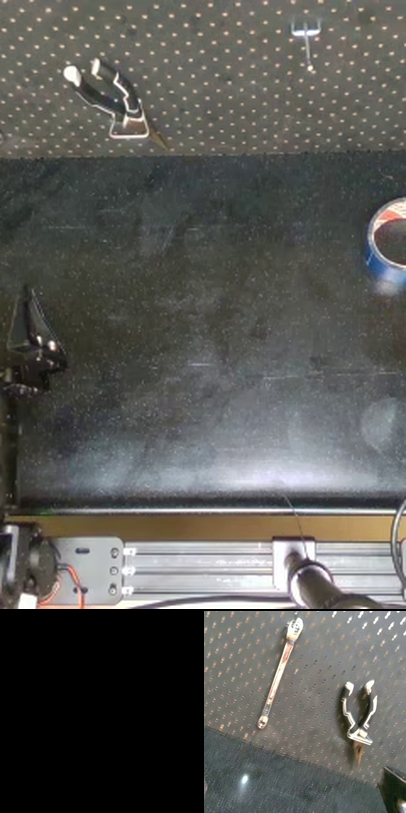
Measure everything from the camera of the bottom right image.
Input: How far forward along the gripper's pointing direction does the slim silver wrench at 278,673 sit relative to the gripper's fingertips (inches)?
Output: 9.5
Input: Do we move right or left to line up with the slim silver wrench at 278,673?
Output: left
